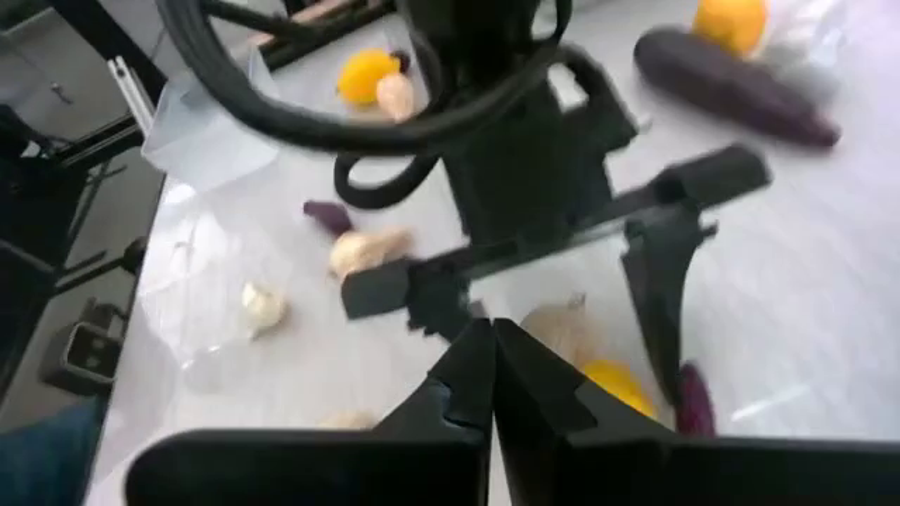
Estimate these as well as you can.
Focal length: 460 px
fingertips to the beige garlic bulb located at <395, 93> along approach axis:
14.8 inches
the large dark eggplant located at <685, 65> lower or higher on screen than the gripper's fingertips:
higher
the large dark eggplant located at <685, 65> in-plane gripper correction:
6.3 inches to the right / 2.7 inches up
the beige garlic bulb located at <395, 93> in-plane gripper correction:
2.6 inches to the left / 1.9 inches up
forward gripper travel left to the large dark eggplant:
10.4 inches
